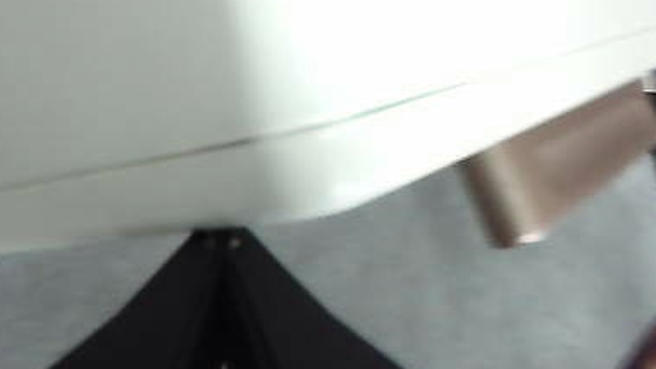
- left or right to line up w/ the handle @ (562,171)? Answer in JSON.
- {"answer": "right"}
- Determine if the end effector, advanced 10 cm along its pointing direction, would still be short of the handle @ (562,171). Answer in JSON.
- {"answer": false}
